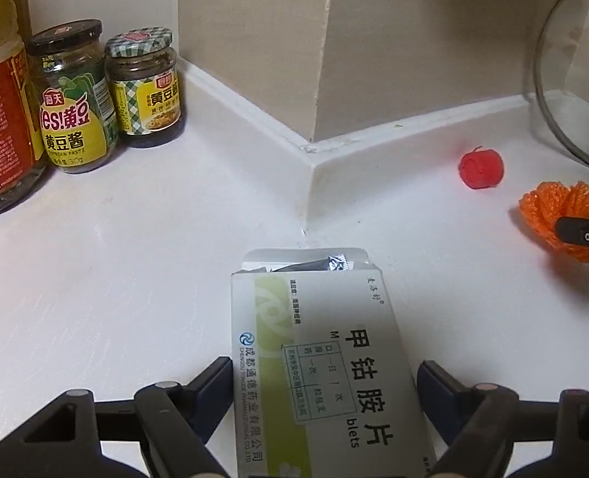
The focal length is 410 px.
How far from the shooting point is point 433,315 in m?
0.234

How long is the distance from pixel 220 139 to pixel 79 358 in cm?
20.5

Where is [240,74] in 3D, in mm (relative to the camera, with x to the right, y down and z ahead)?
(-42, -125, 293)

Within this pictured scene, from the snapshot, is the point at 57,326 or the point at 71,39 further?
the point at 71,39

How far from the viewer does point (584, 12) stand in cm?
38.3

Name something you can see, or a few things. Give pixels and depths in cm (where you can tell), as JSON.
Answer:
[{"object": "mesh ball", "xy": [553, 206]}, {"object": "white counter", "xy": [119, 260], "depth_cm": 25.1}, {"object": "white-and-green medicine box", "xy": [333, 387], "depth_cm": 14.0}]

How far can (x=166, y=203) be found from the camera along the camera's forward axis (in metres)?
0.297

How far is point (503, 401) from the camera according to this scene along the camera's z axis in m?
0.086

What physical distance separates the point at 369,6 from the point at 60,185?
27.8 centimetres

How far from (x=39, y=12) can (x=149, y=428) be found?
0.365 metres

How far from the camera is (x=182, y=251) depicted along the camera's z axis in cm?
26.1

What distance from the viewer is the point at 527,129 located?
0.427 m

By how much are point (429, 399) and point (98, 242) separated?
0.236m

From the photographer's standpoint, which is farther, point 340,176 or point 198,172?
point 198,172

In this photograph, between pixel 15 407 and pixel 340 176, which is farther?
pixel 340 176

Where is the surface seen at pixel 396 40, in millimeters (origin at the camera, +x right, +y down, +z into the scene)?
(64, -130, 238)

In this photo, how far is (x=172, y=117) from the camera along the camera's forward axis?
0.351 metres

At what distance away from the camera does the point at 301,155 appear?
0.253 m
